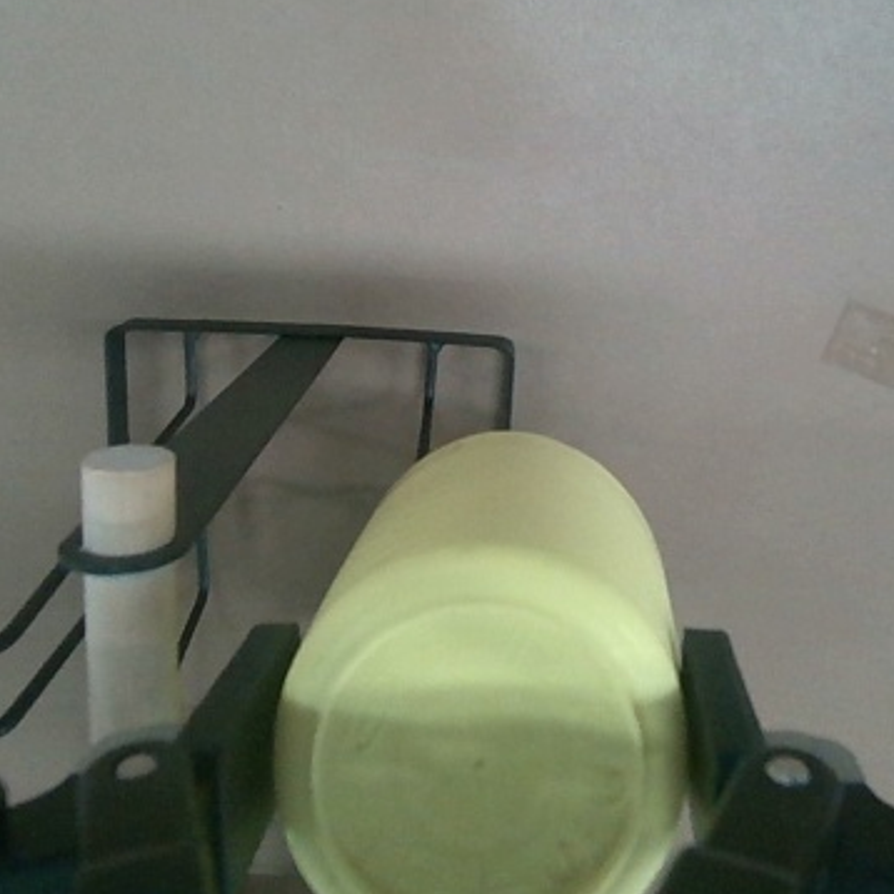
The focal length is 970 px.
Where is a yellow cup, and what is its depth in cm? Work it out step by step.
Location: (480, 720)
Edge pixels: (288, 675), (675, 675)
Span in pixels = 675 - 288 = 387 px
Actual span ≈ 5.4 cm
Distance = focal length * actual span / span in pixels = 970 * 5.4 / 387 = 13.5 cm
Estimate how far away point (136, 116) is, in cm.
30.0
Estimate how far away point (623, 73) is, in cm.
30.7
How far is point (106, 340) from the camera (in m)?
0.31
